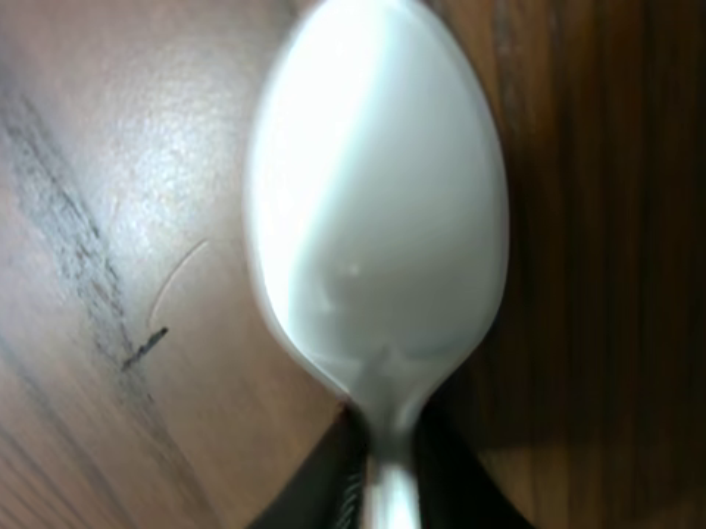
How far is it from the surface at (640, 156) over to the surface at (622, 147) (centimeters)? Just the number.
0.3
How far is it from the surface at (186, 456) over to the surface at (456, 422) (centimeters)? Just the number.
5.6
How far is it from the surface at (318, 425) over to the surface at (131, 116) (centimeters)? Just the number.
6.3
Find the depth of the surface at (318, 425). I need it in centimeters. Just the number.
9.5
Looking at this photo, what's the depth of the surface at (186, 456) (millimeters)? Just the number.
101
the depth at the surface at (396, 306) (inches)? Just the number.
3.0
